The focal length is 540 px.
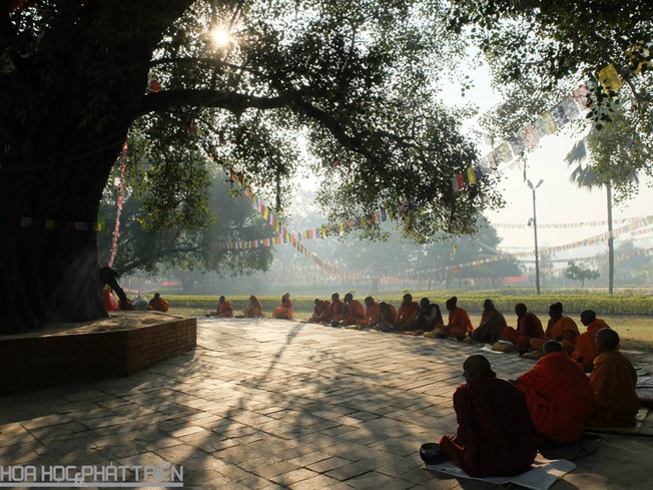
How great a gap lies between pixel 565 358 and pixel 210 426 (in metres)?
3.61

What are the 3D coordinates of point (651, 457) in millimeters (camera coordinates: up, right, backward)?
(-1821, 2789, -4595)

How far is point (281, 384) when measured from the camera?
7.67m

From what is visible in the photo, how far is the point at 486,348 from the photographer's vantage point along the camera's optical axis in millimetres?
11056

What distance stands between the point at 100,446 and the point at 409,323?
10.1 metres

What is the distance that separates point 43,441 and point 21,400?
2.07 meters

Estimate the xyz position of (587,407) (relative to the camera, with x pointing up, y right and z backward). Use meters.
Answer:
(-1.50, 2.42, -4.97)

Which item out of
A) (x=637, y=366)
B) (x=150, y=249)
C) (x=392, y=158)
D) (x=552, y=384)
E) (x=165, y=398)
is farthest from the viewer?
(x=150, y=249)

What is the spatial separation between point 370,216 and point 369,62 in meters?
5.23

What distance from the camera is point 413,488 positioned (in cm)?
402

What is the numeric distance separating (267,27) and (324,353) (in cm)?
634

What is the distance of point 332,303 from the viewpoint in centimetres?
1755

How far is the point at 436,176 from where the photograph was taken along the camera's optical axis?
12257mm

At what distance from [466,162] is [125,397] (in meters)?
9.14

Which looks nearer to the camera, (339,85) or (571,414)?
(571,414)

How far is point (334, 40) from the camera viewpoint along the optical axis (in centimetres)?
1036

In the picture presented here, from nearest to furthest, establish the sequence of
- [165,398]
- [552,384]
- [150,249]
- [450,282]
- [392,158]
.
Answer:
[552,384] → [165,398] → [392,158] → [150,249] → [450,282]

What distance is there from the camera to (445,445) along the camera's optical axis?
4457 millimetres

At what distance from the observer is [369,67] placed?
10316 millimetres

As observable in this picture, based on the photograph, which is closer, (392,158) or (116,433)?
(116,433)

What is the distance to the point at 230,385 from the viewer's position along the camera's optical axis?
7.61 metres

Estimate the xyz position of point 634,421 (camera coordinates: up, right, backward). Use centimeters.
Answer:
(-183, 319, -555)
